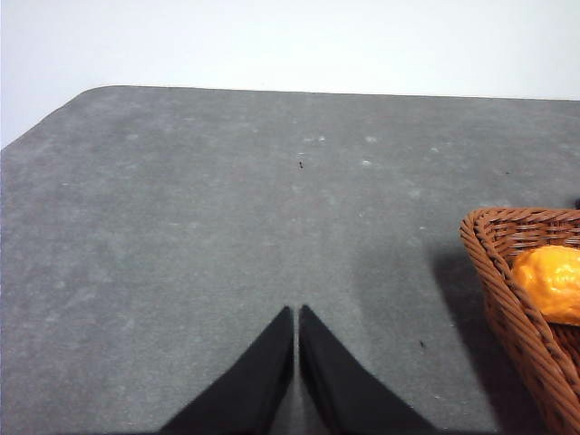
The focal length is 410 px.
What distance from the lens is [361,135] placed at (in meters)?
0.566

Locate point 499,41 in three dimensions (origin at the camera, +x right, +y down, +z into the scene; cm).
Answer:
(33.1, -29.4, 69.2)

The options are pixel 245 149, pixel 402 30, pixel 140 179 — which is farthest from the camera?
pixel 402 30

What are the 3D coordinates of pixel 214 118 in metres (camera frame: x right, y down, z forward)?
(-0.127, -0.143, 0.598)

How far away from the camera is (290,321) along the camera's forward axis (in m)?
0.119

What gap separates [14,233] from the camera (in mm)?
347

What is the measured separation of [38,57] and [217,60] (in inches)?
11.60

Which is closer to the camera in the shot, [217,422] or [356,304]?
[217,422]

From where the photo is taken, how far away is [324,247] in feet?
1.154

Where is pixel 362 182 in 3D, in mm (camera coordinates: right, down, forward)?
(68, -38, 453)

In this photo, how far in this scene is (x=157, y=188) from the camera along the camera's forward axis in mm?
421

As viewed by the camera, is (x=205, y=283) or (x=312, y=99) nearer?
(x=205, y=283)

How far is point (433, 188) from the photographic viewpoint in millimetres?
448

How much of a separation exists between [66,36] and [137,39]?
4.44 inches

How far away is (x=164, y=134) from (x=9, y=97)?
383 millimetres

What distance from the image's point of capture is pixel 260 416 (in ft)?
0.236

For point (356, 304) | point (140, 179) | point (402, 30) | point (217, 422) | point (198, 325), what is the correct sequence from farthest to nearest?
point (402, 30) > point (140, 179) > point (356, 304) > point (198, 325) > point (217, 422)

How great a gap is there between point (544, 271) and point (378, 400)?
0.214 metres

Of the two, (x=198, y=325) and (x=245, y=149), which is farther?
(x=245, y=149)

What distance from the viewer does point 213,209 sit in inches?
15.44

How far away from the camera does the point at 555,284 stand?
0.242 metres

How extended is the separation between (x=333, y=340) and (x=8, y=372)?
231 mm

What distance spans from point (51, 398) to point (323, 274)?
0.625 feet
